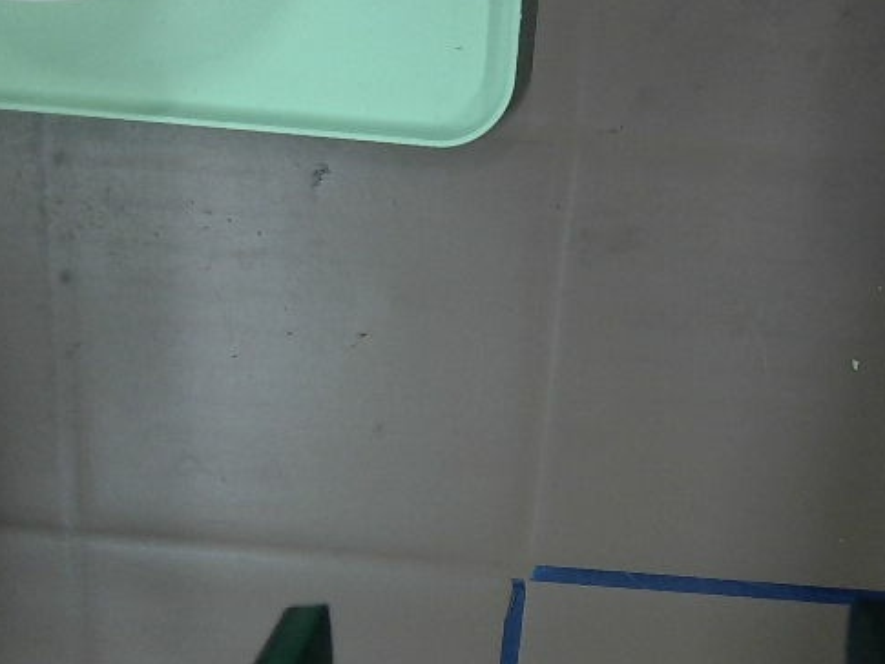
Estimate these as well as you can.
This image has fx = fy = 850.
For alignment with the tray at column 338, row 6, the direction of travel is left.
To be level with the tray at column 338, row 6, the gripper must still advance 24.2 cm.
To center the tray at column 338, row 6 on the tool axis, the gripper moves 9.7 cm to the left and 17.5 cm up.
